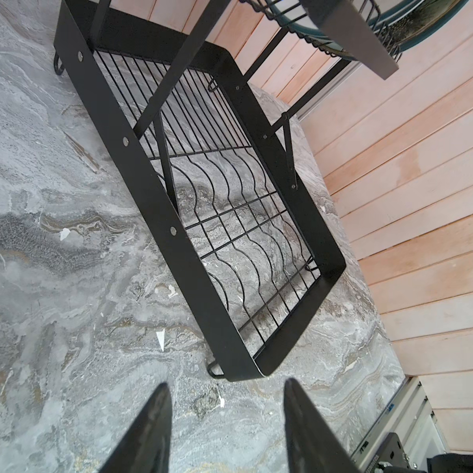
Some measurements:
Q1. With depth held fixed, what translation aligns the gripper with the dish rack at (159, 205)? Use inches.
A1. 2.5 inches to the left, 0.1 inches up

